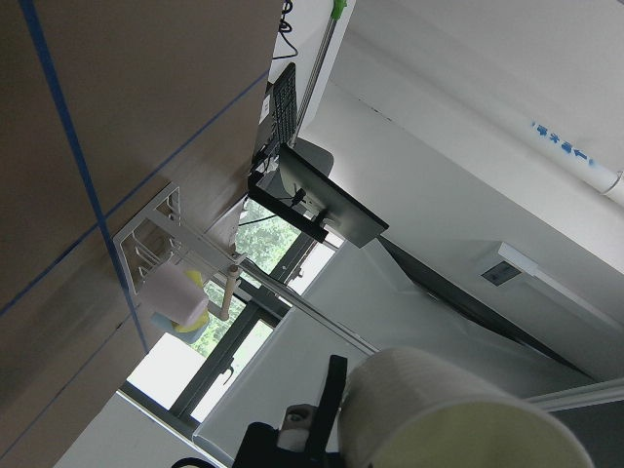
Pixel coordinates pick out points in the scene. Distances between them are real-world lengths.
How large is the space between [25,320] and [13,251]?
14.9 centimetres

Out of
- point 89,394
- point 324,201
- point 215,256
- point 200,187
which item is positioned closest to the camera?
point 215,256

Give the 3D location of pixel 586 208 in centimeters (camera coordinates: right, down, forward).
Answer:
(144.1, -15.0, 238.1)

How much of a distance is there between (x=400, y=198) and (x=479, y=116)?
0.637 metres

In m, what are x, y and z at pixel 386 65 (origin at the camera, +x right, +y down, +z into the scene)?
(0.408, -0.941, 2.497)

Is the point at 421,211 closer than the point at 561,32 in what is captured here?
No

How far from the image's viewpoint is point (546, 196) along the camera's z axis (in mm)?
2363

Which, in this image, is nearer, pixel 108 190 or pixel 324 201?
pixel 108 190

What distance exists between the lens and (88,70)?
411 mm

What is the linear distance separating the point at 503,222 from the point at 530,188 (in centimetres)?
22.4

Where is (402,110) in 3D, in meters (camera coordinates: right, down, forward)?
(0.475, -0.667, 2.401)

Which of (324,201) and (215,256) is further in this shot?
(324,201)

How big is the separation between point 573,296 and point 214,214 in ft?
7.563

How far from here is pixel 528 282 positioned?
103.06 inches

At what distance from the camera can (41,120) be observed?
0.395 meters

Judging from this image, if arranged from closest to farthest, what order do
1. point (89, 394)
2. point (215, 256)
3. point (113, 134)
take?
point (113, 134)
point (215, 256)
point (89, 394)

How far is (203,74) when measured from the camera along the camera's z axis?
0.603 meters

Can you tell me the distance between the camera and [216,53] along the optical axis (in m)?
0.598

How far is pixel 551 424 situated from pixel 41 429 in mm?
967

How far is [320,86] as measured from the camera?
5.278ft

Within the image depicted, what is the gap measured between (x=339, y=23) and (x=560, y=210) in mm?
1628

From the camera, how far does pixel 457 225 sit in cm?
267.2

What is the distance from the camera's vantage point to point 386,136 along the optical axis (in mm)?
2456
